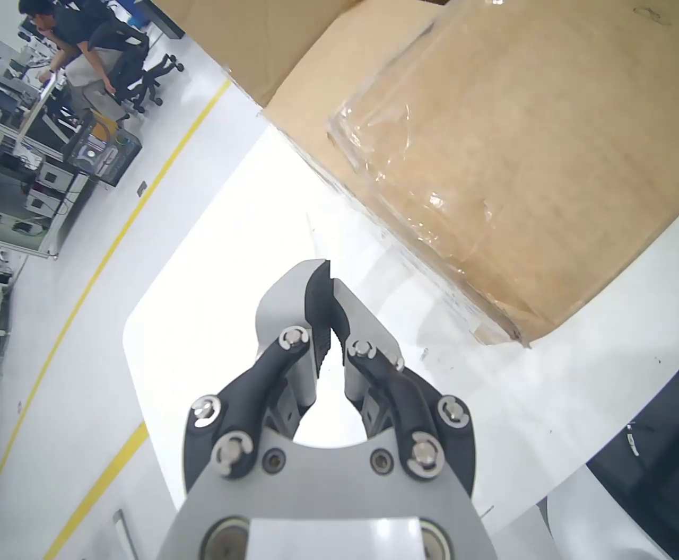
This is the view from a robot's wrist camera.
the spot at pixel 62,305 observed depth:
2235 mm.
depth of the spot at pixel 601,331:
197 mm.
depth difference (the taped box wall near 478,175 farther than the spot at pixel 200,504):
60 mm.
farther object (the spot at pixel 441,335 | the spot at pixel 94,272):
The spot at pixel 94,272.
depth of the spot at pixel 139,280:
1684 mm.
